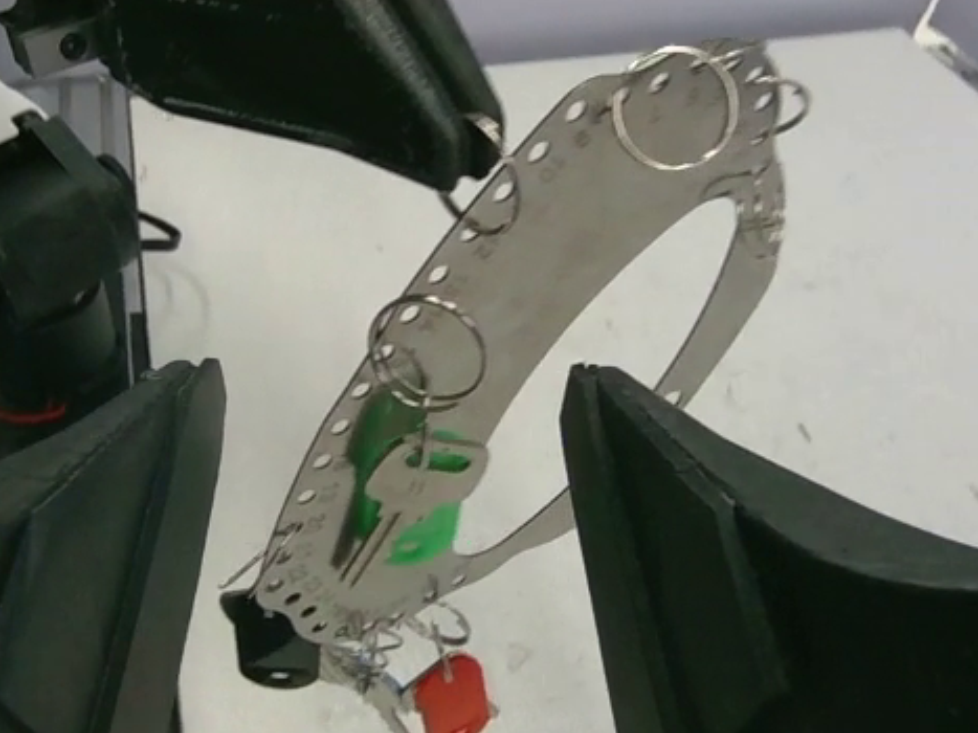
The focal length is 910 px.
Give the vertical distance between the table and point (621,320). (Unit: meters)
Point (621,320) is 0.000m above the table.
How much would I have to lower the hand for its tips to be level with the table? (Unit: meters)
The tool tip's height over the table is 0.282m.
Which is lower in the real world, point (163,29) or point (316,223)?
Of point (163,29) and point (316,223), point (316,223) is lower.
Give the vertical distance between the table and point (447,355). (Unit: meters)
Point (447,355) is 0.271m above the table.
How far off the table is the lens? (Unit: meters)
The lens's height over the table is 0.399m.
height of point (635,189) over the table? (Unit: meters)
Relative to the table, the height of point (635,189) is 0.299m.
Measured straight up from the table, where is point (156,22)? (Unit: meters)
Relative to the table, the height of point (156,22) is 0.306m.
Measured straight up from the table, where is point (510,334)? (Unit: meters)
Point (510,334) is 0.274m above the table.
